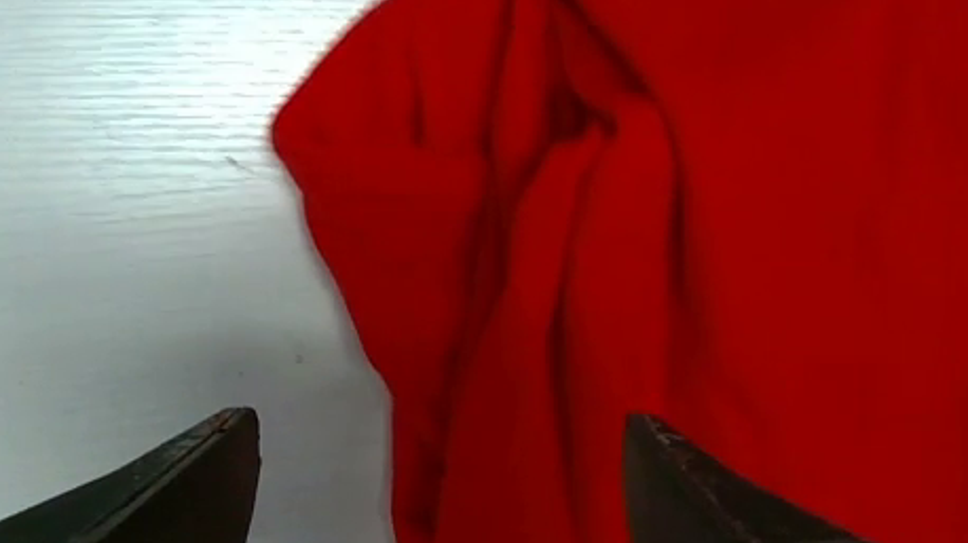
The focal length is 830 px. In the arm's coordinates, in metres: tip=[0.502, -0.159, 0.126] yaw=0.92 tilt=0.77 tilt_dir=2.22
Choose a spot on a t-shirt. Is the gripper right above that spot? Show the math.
T-shirt: at (736, 246)
Spot straight below the gripper: (368, 348)
Offset right in the picture ≈ 0.097 m
Offset up in the picture ≈ 0.030 m
Picture right, in the arm's axes = (cos(yaw), sin(yaw)) = (cos(0.92), sin(0.92)) = (0.606, 0.796)
Picture up, in the arm's axes = (-sin(yaw), cos(yaw)) = (-0.796, 0.606)
Move = offset right × picture right + offset up × picture up = 0.097 × (0.606, 0.796) + 0.030 × (-0.796, 0.606) = (0.035, 0.095) m
Goal = tip + move = (0.502, -0.159) + (0.035, 0.095) = (0.537, -0.064) m
Distance to move = √(0.035² + 0.095²) = 0.101 m
Lined up (within 0.02 m)? 0.101 ≥ 0.02, so no
